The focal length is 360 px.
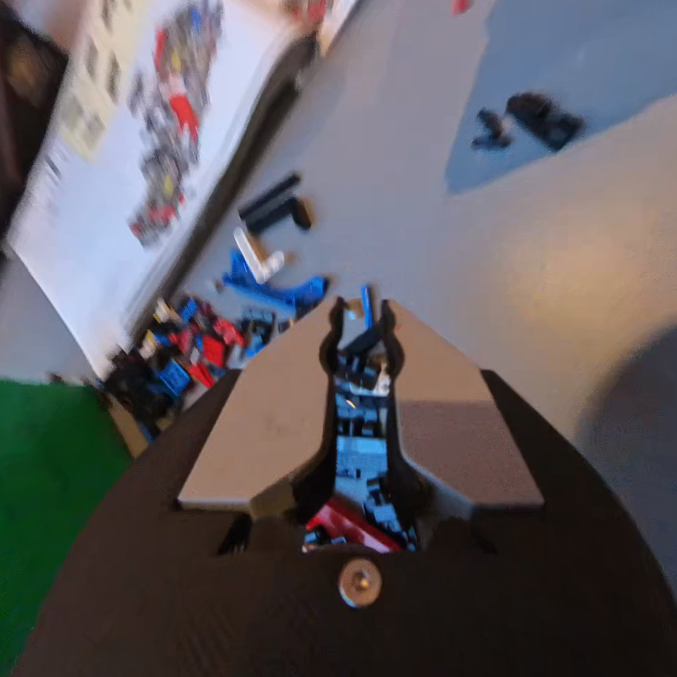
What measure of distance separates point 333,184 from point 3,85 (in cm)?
33.3

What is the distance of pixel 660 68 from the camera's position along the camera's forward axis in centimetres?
14.8

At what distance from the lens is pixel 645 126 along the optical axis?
0.149 metres

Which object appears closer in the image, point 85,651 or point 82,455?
point 85,651

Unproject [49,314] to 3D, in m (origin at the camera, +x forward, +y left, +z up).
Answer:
(0.325, 0.246, 0.021)

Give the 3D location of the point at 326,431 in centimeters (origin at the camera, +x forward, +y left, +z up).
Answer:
(7.8, 0.2, -2.0)

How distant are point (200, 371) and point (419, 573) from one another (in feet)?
0.701

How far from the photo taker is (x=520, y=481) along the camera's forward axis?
6.5cm

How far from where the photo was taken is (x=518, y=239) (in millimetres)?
169

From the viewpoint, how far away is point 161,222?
0.831 ft

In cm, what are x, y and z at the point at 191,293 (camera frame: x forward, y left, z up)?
(25.7, 10.2, 3.2)

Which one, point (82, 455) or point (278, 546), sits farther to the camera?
point (82, 455)

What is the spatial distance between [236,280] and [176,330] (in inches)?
2.38

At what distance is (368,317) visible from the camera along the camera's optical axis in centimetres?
19.5

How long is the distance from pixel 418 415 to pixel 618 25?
0.704 ft

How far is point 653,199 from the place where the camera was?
146 mm

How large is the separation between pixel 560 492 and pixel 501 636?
0.029 meters

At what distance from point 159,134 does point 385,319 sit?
9.37 inches

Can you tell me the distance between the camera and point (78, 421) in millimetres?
254

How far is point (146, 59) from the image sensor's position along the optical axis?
26.2cm
